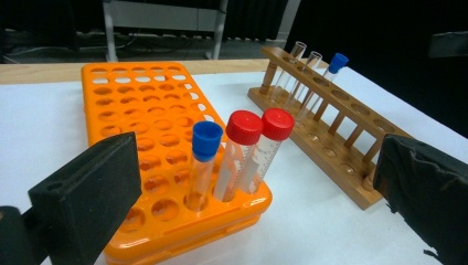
Question: Estimate the actual length of the blue cap at pixel 206,129. Report lengths in inches.
Answer: 0.8 inches.

Question: How wide is the blue cap at pixel 206,129, for grasping purposes (inches)?
Answer: 0.6 inches.

Question: Of the orange plastic tray at pixel 145,98 and the wooden rack at pixel 344,162, which sits deeper in the scene?
Answer: The wooden rack.

